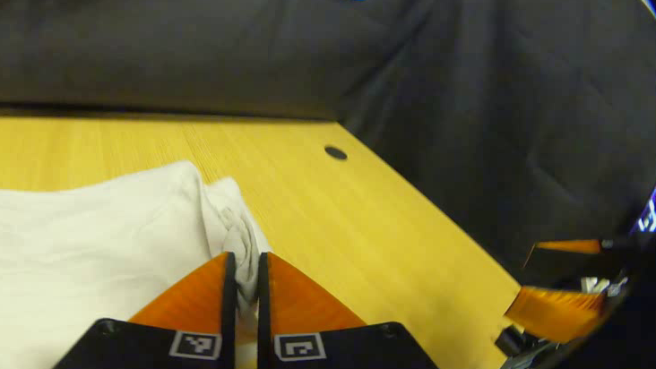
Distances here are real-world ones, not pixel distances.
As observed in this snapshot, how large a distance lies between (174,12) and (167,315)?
0.374 m

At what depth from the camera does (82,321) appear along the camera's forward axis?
12.2cm

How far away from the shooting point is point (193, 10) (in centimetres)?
27.2

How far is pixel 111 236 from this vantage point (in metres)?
0.177

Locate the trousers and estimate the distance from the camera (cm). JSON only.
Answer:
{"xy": [56, 257], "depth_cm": 14.0}

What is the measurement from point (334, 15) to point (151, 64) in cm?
32.3

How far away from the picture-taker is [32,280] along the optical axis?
11.5 cm

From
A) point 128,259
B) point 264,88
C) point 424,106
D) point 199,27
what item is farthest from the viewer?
point 424,106

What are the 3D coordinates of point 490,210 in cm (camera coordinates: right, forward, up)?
(47.1, 72.7, -10.2)

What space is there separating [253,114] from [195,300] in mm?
456

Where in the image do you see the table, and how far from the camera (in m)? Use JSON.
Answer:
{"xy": [379, 230], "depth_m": 0.418}

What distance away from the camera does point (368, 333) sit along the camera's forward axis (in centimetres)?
8.0

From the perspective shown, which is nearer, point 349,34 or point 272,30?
point 272,30

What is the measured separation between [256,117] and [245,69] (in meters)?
0.139

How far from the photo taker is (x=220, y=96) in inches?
16.12

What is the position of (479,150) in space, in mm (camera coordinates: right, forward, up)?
(436, 732, 86)

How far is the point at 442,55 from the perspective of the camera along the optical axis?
65.3 cm

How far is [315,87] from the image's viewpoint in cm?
51.6
